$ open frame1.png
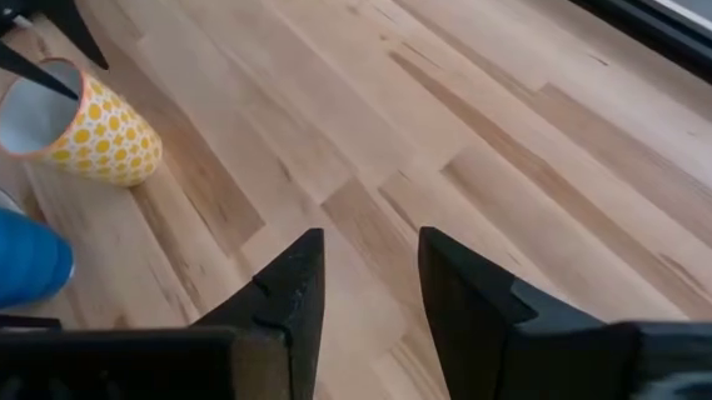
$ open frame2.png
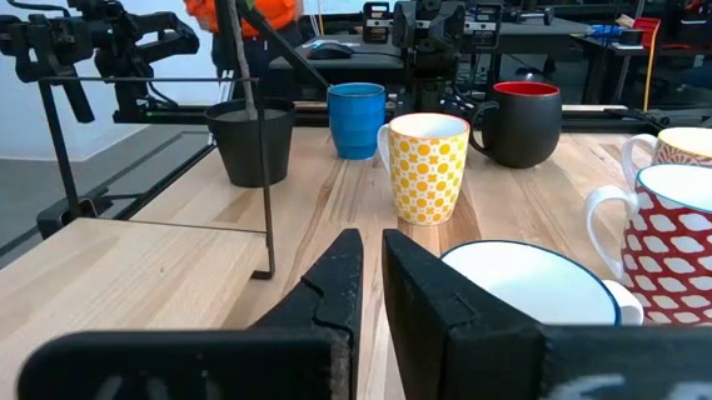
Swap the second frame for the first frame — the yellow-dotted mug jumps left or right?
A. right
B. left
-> B
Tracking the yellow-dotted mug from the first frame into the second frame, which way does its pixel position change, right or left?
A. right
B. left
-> A
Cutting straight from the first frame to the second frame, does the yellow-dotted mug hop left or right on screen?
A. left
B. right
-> B
